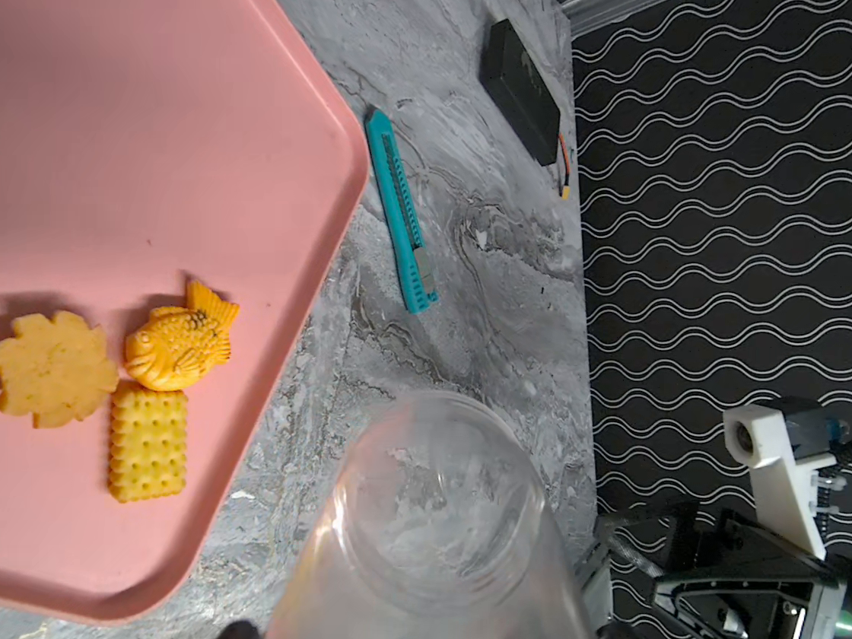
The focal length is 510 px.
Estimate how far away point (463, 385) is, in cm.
46.7
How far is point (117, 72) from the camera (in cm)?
23.3
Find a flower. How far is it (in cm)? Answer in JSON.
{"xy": [54, 371], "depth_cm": 20.2}
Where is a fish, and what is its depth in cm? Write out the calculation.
Location: (181, 343)
Opposite edges: (136, 379), (231, 302)
Span in the image = √((231 - 136)² + (379 - 302)²) = 122 px
Actual span ≈ 5.6 cm
Depth = focal length × actual span / span in the image = 510 × 5.6 / 122 = 23.4 cm
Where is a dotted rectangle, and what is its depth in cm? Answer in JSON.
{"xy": [147, 445], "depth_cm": 23.1}
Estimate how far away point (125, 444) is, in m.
0.22
